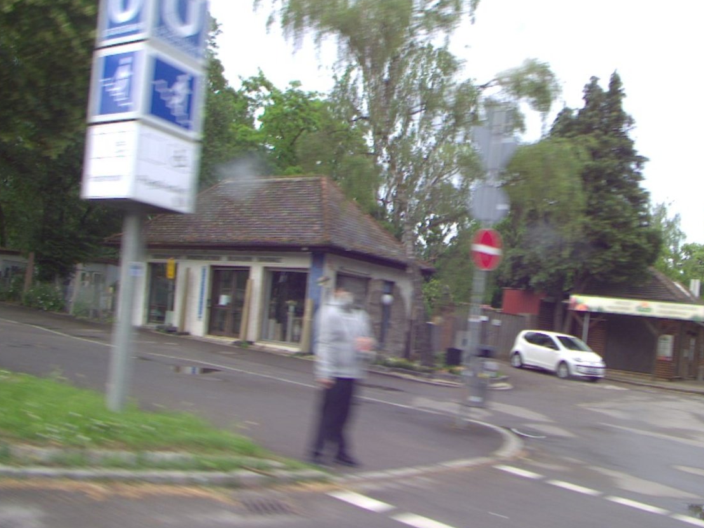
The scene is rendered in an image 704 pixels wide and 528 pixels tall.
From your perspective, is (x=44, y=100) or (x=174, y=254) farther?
(x=174, y=254)

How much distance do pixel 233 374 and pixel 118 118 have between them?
6768mm

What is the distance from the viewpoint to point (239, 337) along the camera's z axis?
70.3 ft

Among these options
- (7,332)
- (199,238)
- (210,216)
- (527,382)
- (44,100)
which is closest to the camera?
(44,100)

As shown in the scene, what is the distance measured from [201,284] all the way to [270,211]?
11.1ft

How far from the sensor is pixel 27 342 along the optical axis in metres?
13.8

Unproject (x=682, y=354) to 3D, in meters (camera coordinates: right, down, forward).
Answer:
(14.66, 3.83, 26.12)

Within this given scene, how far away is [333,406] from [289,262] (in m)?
14.2

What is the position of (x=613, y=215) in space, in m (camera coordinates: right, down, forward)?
(10.18, -1.87, 23.61)

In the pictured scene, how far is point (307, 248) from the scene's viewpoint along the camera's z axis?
19044 millimetres

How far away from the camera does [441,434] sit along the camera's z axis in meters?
8.30

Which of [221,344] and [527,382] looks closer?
[527,382]

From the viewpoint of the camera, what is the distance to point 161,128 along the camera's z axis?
6.39 m

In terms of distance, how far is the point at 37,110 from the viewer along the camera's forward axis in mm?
11666

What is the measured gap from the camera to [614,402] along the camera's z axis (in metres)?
15.2

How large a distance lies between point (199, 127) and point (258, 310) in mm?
14166

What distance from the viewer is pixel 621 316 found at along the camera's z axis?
25.6 metres

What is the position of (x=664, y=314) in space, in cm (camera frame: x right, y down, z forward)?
(1148, 174, 2179)

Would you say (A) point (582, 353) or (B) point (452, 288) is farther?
(A) point (582, 353)

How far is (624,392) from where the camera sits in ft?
58.7

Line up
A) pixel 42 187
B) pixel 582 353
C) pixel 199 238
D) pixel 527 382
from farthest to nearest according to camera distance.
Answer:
pixel 42 187 → pixel 199 238 → pixel 582 353 → pixel 527 382

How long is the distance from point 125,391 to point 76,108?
7.51 m

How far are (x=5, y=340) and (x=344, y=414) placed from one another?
33.0 ft
